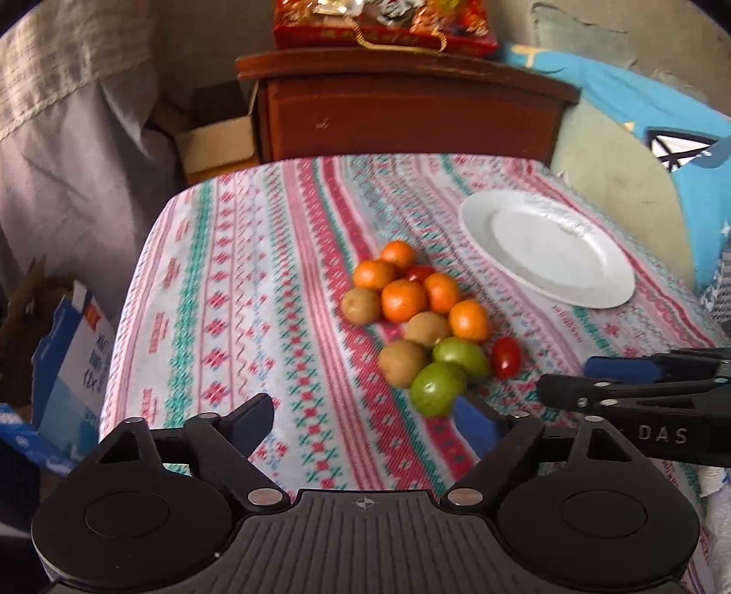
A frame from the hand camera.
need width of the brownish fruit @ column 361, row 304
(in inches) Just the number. 1.0
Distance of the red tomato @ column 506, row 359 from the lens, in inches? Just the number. 8.0
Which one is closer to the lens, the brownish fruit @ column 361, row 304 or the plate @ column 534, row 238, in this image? brownish fruit
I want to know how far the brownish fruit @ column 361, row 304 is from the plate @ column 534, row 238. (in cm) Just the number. 21.8
